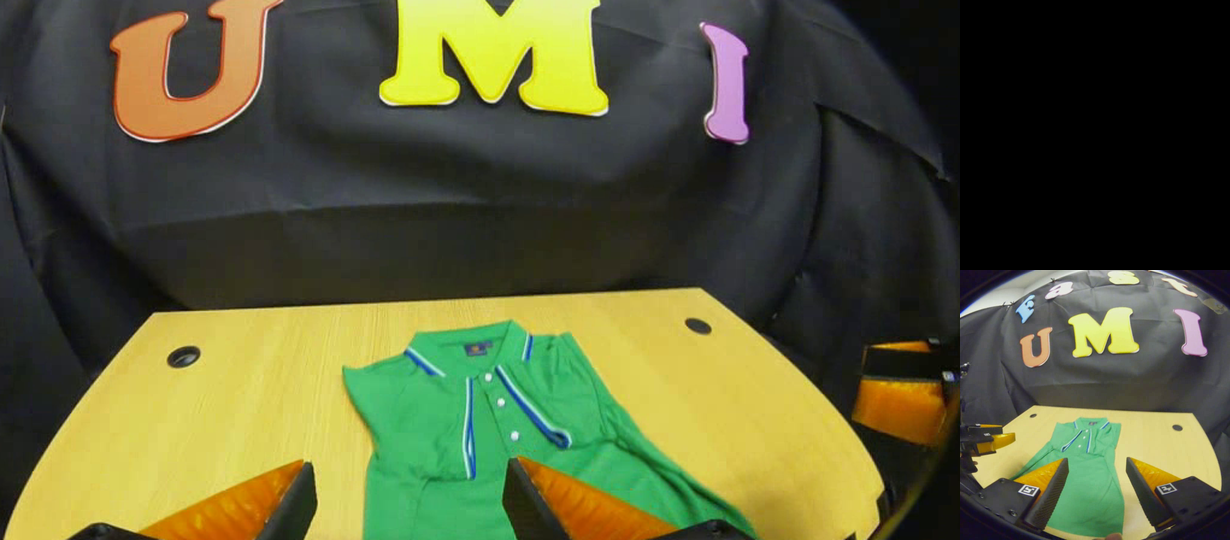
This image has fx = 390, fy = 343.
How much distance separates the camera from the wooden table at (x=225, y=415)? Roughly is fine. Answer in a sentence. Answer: Relative to the camera, the wooden table at (x=225, y=415) sits at a depth of 33 cm.
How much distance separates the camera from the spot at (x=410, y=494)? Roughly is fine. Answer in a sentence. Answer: Relative to the camera, the spot at (x=410, y=494) sits at a depth of 26 cm.
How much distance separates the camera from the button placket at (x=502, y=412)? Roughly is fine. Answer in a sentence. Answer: Relative to the camera, the button placket at (x=502, y=412) sits at a depth of 37 cm.
